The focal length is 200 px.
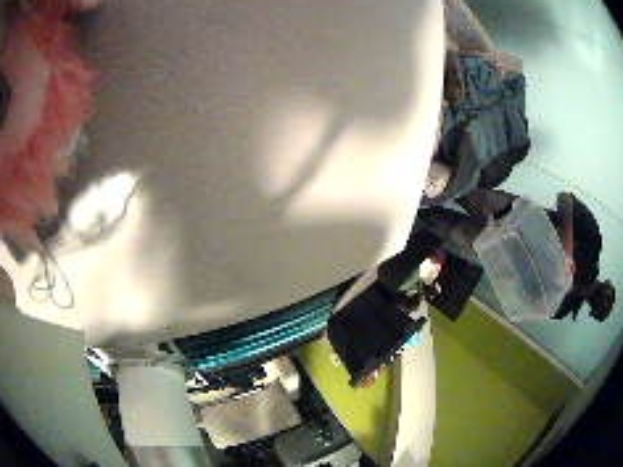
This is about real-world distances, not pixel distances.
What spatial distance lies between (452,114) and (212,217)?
1.092m

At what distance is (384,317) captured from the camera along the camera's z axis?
83.2 centimetres

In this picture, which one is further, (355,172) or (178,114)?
(355,172)

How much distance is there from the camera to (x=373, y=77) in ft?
0.360

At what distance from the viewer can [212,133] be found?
0.081 metres

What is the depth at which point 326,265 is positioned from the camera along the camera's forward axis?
0.189 m

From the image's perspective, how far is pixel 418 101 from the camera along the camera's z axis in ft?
0.481

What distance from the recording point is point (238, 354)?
0.922 ft

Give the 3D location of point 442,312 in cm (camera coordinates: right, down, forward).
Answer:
(92.0, 59.6, 124.4)

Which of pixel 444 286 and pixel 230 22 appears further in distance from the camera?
pixel 444 286

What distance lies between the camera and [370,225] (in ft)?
0.643

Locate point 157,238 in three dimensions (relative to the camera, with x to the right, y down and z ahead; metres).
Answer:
(-0.086, 0.007, 0.093)

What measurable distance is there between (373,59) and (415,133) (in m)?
0.090

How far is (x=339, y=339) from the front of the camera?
2.821 feet

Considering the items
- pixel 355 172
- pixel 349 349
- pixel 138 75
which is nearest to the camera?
pixel 138 75

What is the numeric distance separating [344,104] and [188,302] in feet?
0.581

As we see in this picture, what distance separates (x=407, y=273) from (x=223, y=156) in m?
0.949

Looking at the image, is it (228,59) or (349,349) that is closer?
(228,59)

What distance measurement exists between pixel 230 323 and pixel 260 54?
20.0 cm

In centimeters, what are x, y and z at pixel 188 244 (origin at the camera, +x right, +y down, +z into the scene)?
(-7.2, 0.9, 10.6)

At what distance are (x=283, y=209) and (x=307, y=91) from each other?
76 millimetres

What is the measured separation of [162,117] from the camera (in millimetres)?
64

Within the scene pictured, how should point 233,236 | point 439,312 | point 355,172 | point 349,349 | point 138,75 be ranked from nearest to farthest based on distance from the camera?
point 138,75, point 233,236, point 355,172, point 349,349, point 439,312
